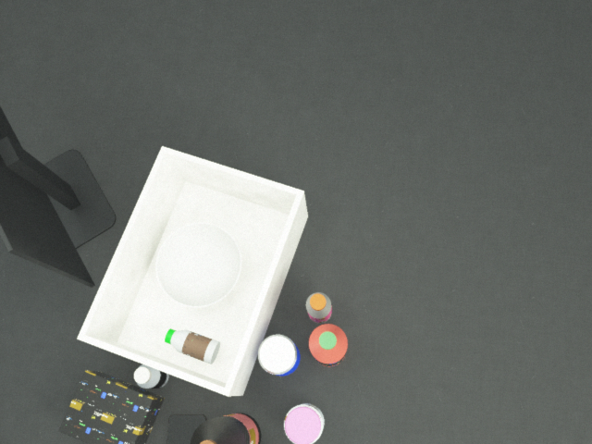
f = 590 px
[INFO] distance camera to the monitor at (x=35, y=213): 42.2 inches
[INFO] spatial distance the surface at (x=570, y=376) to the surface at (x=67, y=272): 38.5 inches
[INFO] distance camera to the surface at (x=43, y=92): 56.1 inches
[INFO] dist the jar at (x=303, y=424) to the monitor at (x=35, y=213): 24.1 inches
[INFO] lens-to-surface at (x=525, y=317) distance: 47.5 inches
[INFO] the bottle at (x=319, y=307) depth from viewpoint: 43.2 inches
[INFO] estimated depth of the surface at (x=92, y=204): 52.2 inches
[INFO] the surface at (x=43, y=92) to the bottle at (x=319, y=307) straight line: 34.2 inches
